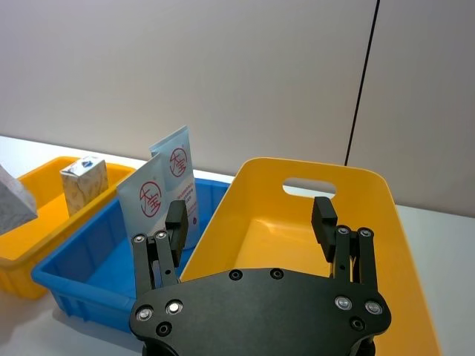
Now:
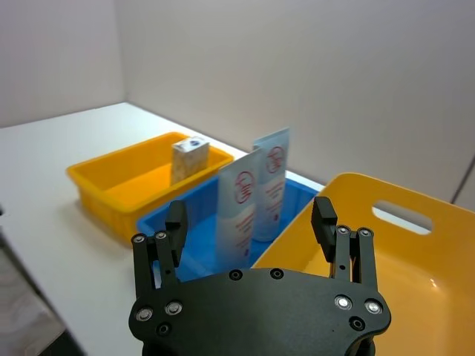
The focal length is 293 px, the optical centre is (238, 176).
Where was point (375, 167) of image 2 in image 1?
[276, 149]
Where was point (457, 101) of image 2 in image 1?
[327, 75]
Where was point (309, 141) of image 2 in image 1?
[209, 136]
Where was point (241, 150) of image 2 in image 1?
[141, 159]
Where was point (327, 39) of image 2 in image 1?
[203, 33]
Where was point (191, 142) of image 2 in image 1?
[83, 164]
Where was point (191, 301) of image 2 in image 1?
on the gripper
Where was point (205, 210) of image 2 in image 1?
[117, 233]
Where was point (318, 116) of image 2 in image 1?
[213, 111]
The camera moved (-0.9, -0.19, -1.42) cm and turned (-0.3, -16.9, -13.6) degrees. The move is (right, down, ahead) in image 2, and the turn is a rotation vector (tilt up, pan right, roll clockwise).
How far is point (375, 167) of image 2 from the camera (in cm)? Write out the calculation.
In image 1: (276, 149)
Lens distortion: small
Without the rotation = (276, 149) rotated by (0.3, 16.9, 13.6) degrees = (376, 166)
Shift in x = 376 − 375 = 1 px, too small to triangulate
Depth ≈ 50.5 cm
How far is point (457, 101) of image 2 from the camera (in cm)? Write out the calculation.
In image 1: (327, 75)
Lens distortion: small
Without the rotation = (327, 75) rotated by (0.3, 16.9, 13.6) degrees = (461, 96)
Shift in y = 96 − 101 = -5 px, too small to triangulate
Depth ≈ 38.6 cm
